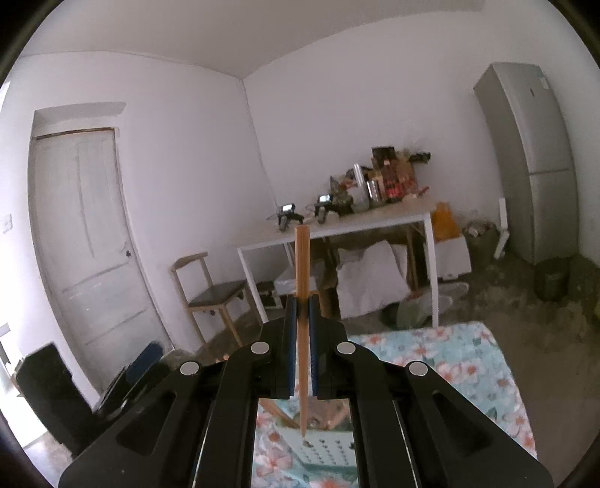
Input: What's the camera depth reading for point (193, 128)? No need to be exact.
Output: 1.8 m
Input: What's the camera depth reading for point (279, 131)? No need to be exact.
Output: 2.5 m
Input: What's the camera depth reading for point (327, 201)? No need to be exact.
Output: 1.3 m
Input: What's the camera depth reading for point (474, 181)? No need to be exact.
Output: 1.7 m
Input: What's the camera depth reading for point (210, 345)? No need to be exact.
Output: 1.6 m
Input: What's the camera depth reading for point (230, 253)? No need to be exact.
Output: 2.1 m
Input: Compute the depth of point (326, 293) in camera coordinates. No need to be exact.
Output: 1.6 m
